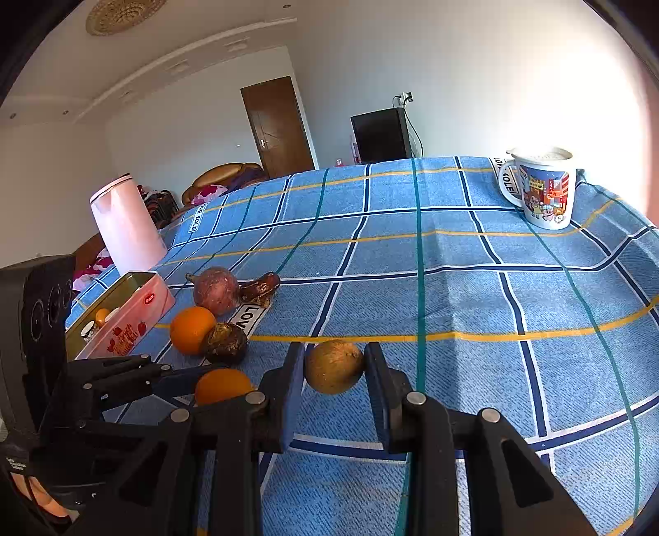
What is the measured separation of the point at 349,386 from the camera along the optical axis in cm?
11.2

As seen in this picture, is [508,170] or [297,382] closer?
[297,382]

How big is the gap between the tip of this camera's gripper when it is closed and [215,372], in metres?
0.078

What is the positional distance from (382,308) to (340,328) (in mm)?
37

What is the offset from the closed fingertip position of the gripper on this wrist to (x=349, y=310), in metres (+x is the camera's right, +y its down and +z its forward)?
(0.013, -0.015, 0.076)

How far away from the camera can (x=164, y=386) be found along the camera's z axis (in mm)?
128

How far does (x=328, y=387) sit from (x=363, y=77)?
7.752ft

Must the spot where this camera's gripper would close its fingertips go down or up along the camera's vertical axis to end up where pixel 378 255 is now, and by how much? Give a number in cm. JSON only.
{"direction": "up", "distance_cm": 6.7}

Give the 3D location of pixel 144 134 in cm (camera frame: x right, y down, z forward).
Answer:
(-318.7, -253.6, 283.7)

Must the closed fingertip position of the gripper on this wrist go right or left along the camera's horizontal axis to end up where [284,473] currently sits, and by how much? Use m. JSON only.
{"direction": "left", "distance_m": 0.027}

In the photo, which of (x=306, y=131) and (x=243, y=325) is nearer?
(x=243, y=325)

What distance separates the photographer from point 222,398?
12.7 cm

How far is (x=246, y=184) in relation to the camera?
3.213 meters

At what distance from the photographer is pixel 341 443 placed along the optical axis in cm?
11.6

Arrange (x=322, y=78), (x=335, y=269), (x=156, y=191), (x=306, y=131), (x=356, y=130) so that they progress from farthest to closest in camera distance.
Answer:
(x=306, y=131) > (x=156, y=191) > (x=322, y=78) > (x=356, y=130) > (x=335, y=269)

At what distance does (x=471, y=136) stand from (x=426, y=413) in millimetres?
1426

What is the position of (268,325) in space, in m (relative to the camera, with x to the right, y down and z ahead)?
(-0.055, 0.036, 0.212)

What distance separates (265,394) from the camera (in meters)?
0.081

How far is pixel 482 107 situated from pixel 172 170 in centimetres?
440.0

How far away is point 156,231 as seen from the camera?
1.541ft

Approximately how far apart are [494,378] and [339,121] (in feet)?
10.235

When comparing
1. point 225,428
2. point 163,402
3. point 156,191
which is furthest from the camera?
point 156,191

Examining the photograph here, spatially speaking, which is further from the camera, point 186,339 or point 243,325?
point 243,325

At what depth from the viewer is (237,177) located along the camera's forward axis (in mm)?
3306

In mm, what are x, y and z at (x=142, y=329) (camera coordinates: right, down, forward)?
(-231, 55, 241)

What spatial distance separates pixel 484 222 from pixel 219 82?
4690mm

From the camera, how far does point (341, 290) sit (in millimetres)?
228
